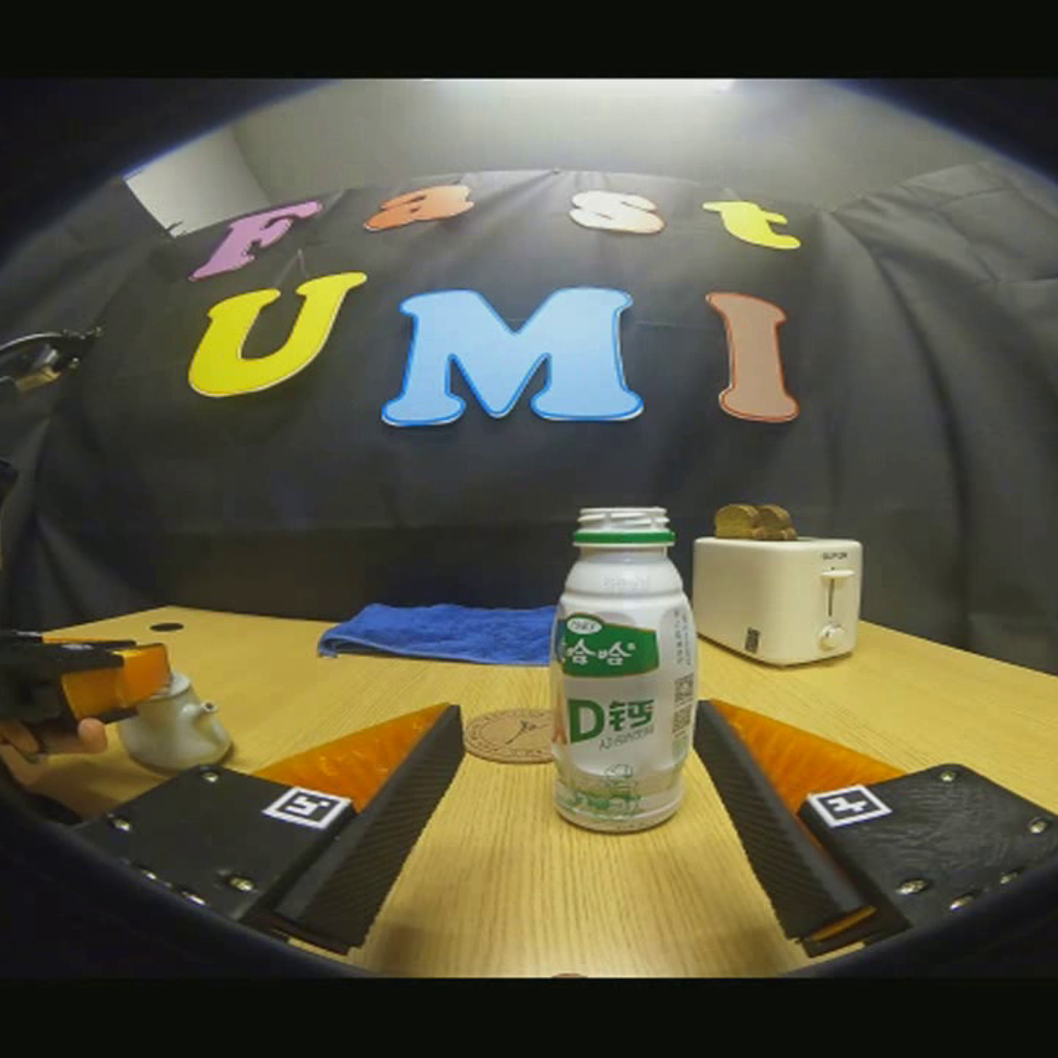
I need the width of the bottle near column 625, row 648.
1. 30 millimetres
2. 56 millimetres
2
